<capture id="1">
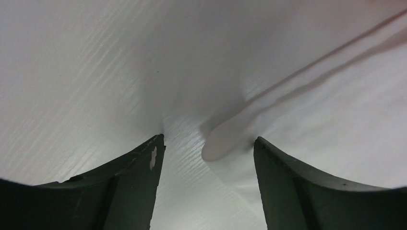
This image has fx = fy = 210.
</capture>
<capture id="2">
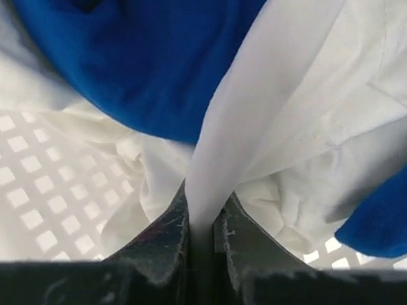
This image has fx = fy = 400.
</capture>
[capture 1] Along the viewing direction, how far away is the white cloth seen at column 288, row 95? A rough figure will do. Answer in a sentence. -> The scene depth at the white cloth seen at column 288, row 95 is 14 centimetres.
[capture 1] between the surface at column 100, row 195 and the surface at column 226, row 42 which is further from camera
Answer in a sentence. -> Of the surface at column 100, row 195 and the surface at column 226, row 42, the one with the larger depth is the surface at column 226, row 42.
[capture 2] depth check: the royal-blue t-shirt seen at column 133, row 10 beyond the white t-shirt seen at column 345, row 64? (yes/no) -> yes
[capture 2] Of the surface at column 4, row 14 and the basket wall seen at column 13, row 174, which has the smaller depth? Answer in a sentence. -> From the camera's viewpoint, the closer of the surface at column 4, row 14 and the basket wall seen at column 13, row 174 is the surface at column 4, row 14.
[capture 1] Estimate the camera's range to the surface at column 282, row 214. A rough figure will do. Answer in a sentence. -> The depth of the surface at column 282, row 214 is 9 centimetres.
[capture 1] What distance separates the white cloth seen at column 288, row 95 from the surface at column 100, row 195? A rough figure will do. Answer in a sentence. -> The distance of the white cloth seen at column 288, row 95 from the surface at column 100, row 195 is about 13 centimetres.
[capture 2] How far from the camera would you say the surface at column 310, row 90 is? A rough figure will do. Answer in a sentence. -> Measured from the camera, the surface at column 310, row 90 is 14 centimetres away.
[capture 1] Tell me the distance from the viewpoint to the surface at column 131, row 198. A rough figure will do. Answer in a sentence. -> From the look of it, the surface at column 131, row 198 is 9 centimetres from the camera.
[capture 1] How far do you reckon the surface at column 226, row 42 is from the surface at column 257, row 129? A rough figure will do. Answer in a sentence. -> The surface at column 257, row 129 lies at a distance from the surface at column 226, row 42 of about 7 centimetres.
